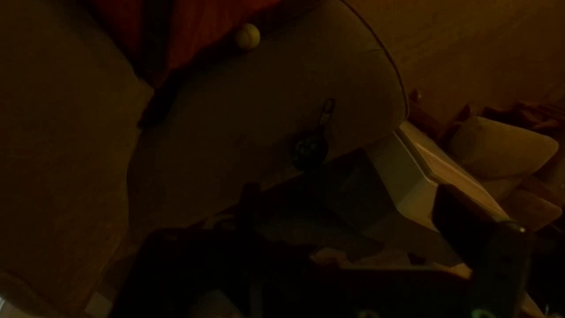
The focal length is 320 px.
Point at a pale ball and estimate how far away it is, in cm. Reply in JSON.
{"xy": [247, 36], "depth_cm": 76.4}
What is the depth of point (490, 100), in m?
1.725
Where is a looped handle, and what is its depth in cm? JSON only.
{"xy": [328, 108], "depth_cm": 70.1}
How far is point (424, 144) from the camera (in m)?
0.957
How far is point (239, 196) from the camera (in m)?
0.763
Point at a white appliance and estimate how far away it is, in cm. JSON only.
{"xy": [405, 177], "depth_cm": 79.9}
